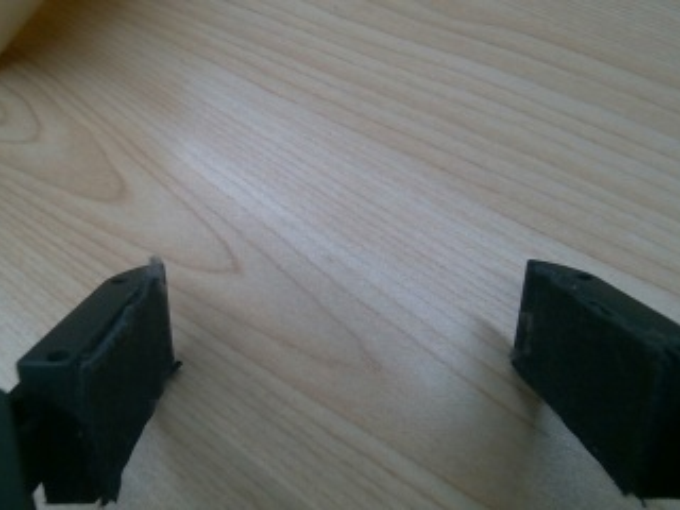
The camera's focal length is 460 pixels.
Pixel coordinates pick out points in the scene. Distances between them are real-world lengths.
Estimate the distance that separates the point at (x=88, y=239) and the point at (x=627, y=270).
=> 5.6 inches
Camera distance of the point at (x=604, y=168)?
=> 5.6 inches
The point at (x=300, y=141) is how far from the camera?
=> 5.5 inches
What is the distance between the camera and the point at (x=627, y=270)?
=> 5.0 inches
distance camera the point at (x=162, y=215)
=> 4.9 inches
